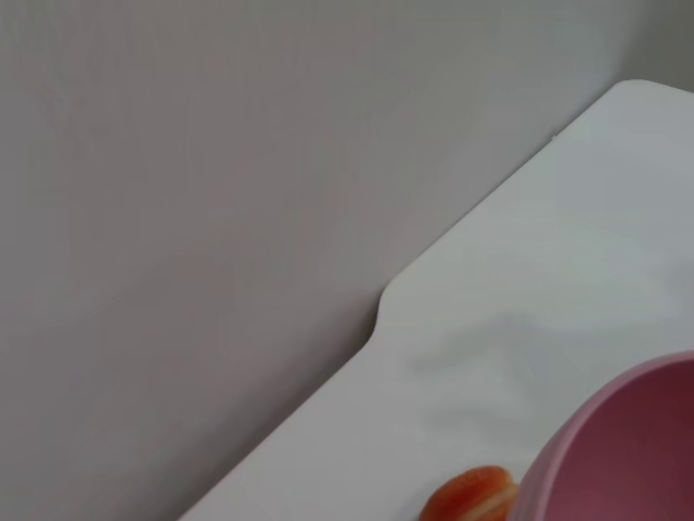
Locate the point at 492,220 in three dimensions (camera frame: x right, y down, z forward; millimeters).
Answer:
(116, -32, 499)

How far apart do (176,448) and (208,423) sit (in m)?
0.022

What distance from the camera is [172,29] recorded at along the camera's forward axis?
0.818 ft

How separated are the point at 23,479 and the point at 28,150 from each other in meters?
0.149

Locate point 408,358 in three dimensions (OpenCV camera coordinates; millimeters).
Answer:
(42, 59, 409)

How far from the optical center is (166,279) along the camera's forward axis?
301 millimetres

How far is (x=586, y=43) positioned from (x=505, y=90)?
0.403ft

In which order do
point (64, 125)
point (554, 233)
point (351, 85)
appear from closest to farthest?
1. point (64, 125)
2. point (351, 85)
3. point (554, 233)

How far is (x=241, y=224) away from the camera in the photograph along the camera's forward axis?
323 millimetres

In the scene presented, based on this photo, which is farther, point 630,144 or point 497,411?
point 630,144

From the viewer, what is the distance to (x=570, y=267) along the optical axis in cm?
45.6

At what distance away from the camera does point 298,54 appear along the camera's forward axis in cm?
30.3

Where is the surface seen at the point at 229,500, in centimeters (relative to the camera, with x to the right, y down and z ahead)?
(-5.8, 12.5, 35.0)

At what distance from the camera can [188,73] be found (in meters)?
0.262

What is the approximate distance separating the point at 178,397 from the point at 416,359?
14.6 centimetres

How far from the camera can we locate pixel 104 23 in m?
0.228

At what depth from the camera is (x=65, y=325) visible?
27.0 cm

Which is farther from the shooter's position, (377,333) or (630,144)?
(630,144)

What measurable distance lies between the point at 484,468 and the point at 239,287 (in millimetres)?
151

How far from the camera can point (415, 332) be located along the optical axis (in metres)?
0.425

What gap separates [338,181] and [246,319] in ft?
0.301

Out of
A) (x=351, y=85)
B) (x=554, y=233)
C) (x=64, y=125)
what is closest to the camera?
(x=64, y=125)

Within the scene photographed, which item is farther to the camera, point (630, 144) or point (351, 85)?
point (630, 144)
